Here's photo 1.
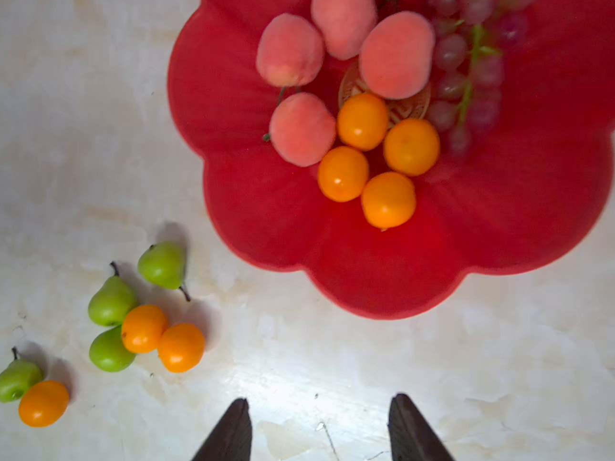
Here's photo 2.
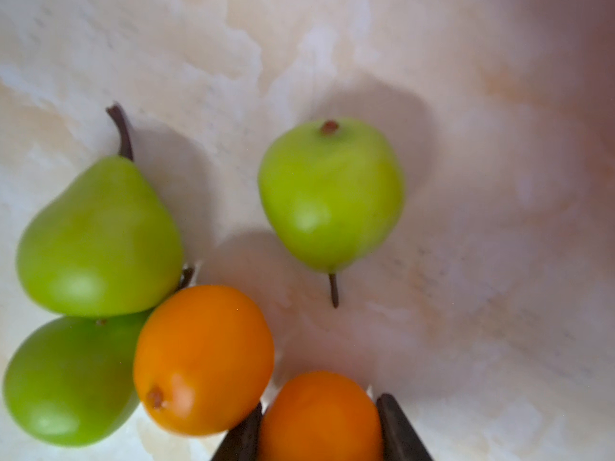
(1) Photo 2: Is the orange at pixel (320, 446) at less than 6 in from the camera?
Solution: Yep
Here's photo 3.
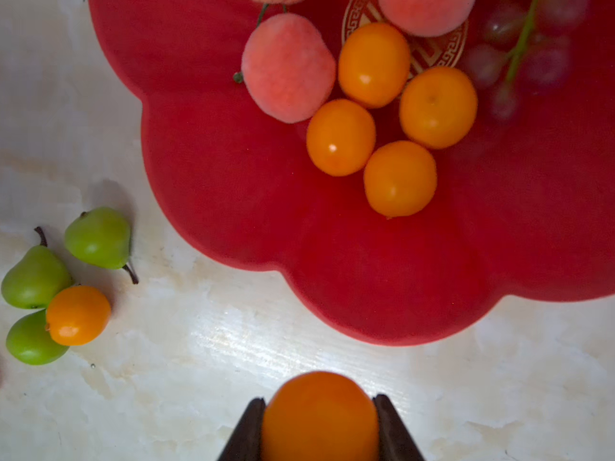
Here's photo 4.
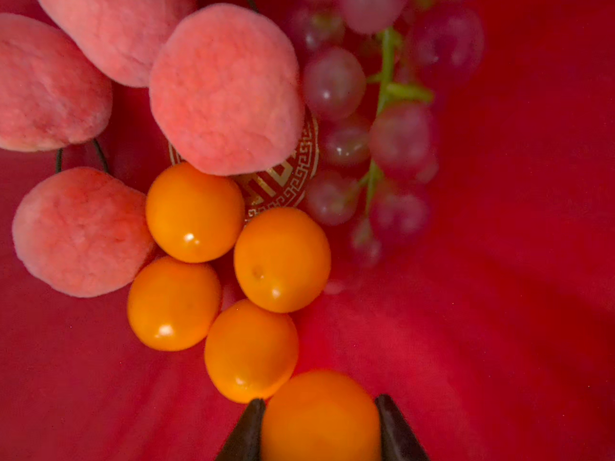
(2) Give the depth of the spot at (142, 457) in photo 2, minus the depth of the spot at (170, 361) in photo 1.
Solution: -4.7 in
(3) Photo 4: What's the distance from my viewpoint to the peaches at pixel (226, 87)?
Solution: Around 3.1 in
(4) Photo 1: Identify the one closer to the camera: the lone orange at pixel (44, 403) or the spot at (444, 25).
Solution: The spot at (444, 25)
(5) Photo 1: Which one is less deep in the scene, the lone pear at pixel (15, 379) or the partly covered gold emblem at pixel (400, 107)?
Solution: The partly covered gold emblem
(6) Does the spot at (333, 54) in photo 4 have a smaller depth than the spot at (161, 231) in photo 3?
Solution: Yep
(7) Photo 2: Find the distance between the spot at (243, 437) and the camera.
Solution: Around 3.0 in
